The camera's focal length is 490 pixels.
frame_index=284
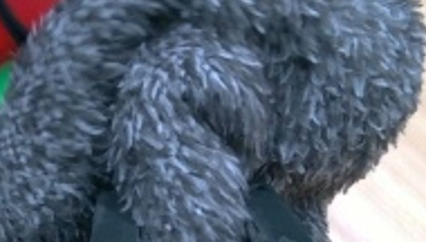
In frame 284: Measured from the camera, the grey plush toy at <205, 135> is 3.4 inches away.
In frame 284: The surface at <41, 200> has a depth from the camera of 3.3 inches.
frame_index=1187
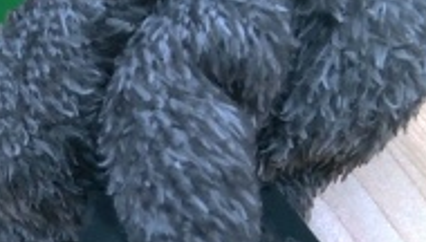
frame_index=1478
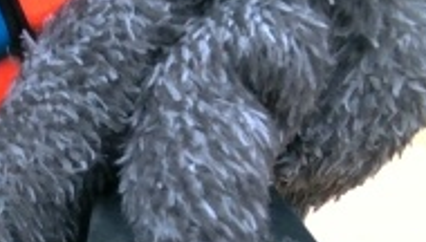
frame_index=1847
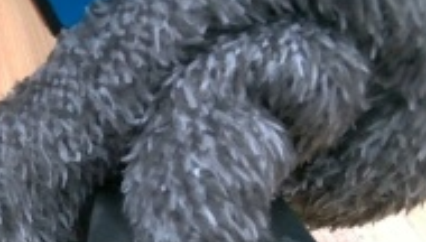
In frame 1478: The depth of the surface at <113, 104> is 3.3 inches.
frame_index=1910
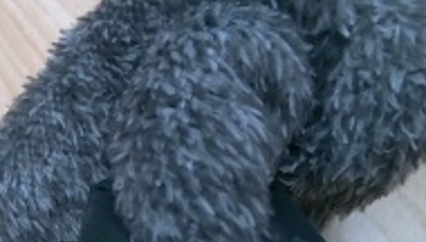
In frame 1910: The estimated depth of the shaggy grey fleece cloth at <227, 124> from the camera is 3.0 inches.
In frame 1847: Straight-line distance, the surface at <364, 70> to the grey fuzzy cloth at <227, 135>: 1.0 inches.
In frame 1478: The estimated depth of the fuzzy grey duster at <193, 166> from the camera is 2.9 inches.
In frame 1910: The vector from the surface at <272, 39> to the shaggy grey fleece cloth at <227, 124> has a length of 0.6 inches.
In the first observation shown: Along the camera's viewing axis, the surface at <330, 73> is 3.7 inches out.
